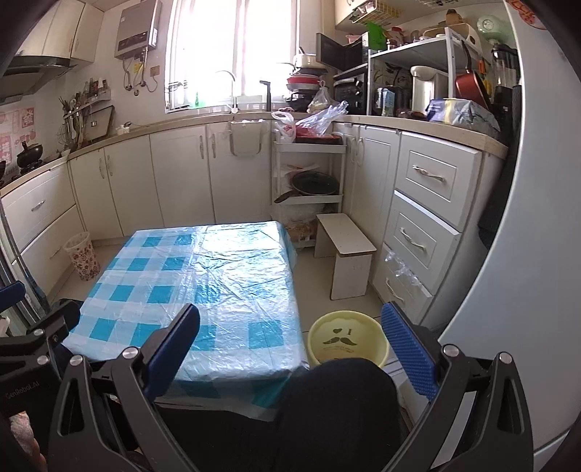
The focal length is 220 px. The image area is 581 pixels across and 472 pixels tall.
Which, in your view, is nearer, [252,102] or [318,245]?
[318,245]

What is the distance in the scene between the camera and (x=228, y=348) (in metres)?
0.31

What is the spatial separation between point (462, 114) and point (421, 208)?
0.32m

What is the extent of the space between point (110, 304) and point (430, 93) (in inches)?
49.45

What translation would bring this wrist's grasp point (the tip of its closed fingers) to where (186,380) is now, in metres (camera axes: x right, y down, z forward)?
(-0.151, 0.161, 0.123)

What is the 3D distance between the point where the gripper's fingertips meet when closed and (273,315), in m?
0.26

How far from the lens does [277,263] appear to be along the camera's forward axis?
0.51 metres

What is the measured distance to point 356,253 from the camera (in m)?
0.86

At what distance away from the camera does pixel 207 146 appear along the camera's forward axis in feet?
3.70

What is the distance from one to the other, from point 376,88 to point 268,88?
2.552 feet

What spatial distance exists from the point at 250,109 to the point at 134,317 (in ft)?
5.46

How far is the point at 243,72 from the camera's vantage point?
137.6 centimetres

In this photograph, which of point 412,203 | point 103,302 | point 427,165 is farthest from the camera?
point 412,203

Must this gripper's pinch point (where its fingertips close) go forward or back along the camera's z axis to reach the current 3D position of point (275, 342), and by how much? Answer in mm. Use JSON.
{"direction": "forward", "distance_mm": 194}

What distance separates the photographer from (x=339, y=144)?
3.425 feet

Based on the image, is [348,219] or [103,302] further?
[348,219]

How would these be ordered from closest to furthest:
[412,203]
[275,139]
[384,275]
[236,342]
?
[236,342]
[412,203]
[384,275]
[275,139]

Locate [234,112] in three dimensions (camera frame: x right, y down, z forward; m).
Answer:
(-0.389, -0.902, 1.313)

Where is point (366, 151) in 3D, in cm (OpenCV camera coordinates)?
(33.1, -40.0, 88.1)

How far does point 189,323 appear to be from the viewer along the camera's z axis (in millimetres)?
99

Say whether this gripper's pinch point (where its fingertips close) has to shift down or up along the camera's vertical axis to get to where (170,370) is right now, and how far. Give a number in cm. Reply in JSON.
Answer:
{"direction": "down", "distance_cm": 1.7}

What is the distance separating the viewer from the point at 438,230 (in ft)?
1.75

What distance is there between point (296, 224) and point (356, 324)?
75.5 cm

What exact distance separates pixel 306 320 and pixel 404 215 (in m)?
0.56

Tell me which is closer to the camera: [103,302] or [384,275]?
[103,302]

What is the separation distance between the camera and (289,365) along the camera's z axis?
284 mm

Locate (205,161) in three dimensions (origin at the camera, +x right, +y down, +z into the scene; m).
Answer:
(-0.494, -0.473, 1.171)
